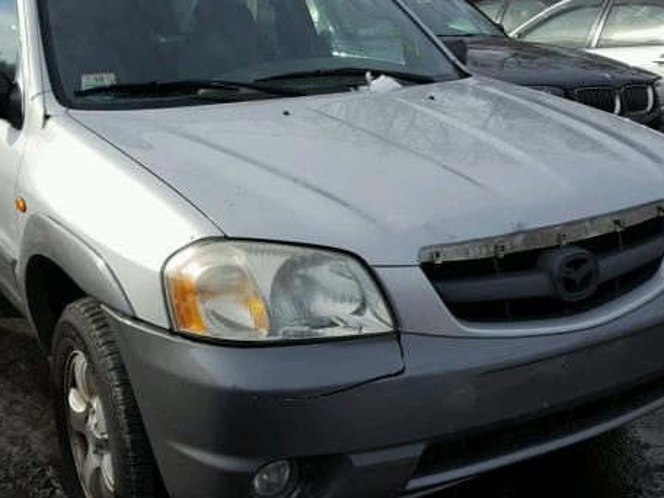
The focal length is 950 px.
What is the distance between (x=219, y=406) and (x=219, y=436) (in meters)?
0.07

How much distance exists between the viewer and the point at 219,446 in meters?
2.14

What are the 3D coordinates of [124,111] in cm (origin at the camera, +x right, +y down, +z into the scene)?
(-66, -44, 298)

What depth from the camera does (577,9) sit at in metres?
8.47

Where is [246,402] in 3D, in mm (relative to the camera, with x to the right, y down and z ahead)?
(-188, 338, 2096)

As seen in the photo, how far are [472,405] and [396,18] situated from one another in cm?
224

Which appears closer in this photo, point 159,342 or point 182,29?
point 159,342

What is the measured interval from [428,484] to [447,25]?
20.1 ft

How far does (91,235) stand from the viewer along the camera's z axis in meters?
2.50

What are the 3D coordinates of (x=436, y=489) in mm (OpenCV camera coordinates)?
(252, 583, 2319)

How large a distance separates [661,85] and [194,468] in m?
5.29

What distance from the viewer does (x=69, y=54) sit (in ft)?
10.4

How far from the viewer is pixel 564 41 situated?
8420mm

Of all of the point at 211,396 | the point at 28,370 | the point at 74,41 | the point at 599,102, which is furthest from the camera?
the point at 599,102

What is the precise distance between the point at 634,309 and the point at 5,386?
2721 millimetres

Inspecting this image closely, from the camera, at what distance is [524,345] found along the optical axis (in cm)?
229

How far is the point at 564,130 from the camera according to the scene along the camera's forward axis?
3039 mm

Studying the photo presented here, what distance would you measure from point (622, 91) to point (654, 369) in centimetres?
413

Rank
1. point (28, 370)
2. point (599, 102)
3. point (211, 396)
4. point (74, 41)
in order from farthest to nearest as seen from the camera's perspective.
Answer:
point (599, 102) → point (28, 370) → point (74, 41) → point (211, 396)

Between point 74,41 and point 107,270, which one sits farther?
point 74,41

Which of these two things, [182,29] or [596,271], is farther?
[182,29]

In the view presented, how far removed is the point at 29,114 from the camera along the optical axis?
3.05 metres

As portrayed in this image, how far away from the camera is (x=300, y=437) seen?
2.12 m
